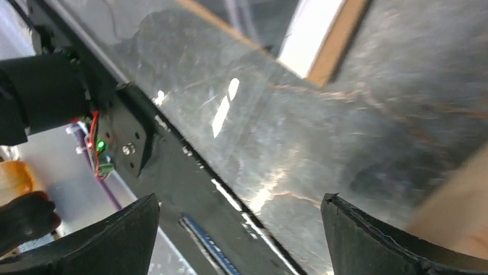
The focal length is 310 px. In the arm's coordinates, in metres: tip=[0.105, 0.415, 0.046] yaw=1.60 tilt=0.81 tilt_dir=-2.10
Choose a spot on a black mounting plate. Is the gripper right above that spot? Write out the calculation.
Black mounting plate: pixel (155, 158)
Going straight down, the gripper lands at: (286, 171)
Gap right in the picture ≈ -0.130 m
Gap up in the picture ≈ -0.035 m (measured in the arm's xy plane; from this camera angle, the point appears above the landing spot)
Picture right, in the arm's axes = (cos(yaw), sin(yaw)) = (cos(1.60), sin(1.60)) = (-0.029, 1.000)
Picture up, in the arm's axes = (-sin(yaw), cos(yaw)) = (-1.000, -0.029)
Move = gap right × picture right + gap up × picture up = -0.130 × (-0.029, 1.000) + (-0.035) × (-1.000, -0.029) = (0.039, -0.129) m
New position = tip + move = (0.105, 0.415) + (0.039, -0.129) = (0.144, 0.286) m
Distance to move = √(0.039² + (-0.129)²) = 0.135 m
Lined up (within 0.02 m)? 0.135 ≥ 0.02, so no
